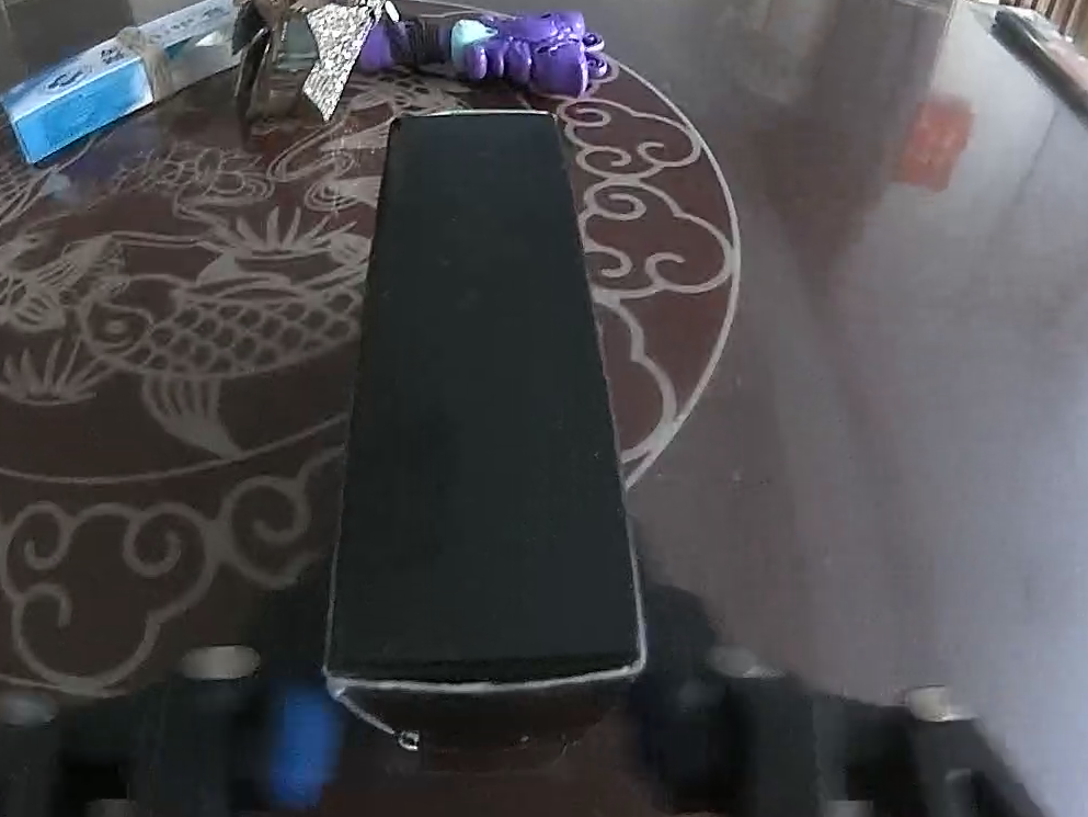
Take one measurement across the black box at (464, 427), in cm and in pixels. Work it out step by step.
True size ≈ 3.1 cm
Edges: (351, 427), (613, 427)
Size in pixels = 613 − 351 = 262 px
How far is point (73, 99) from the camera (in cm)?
22.2
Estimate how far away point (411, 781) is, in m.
0.102
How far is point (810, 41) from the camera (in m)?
0.294
